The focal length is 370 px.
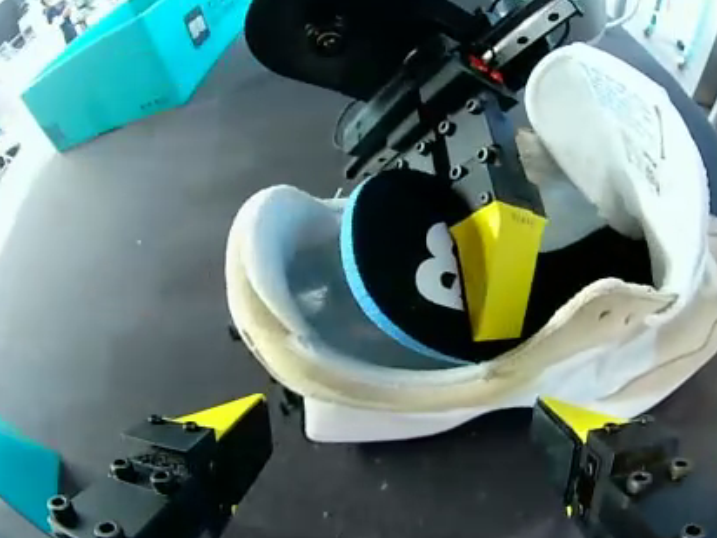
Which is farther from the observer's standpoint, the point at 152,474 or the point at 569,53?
the point at 569,53

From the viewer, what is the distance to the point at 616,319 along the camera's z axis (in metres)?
0.095

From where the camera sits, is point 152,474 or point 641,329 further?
point 641,329

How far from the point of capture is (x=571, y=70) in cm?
9.2

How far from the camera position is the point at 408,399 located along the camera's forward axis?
11.1 centimetres

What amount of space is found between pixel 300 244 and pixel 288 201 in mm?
15

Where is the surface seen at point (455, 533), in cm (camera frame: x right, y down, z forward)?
(4.3, 13.2, 14.4)

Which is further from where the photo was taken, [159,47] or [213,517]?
[159,47]

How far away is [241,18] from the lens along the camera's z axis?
51.0cm

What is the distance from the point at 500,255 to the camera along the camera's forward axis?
97 millimetres

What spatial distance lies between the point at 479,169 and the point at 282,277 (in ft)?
0.221

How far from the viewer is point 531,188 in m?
0.105

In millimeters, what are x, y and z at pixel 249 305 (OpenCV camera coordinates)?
(-33, 11, 109)

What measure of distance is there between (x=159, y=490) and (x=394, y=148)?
14.5 cm

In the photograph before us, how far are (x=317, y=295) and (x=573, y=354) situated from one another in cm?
8.7

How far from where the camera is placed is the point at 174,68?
36.6 centimetres

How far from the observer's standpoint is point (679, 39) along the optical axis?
162.8 centimetres

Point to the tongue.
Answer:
(615, 133)
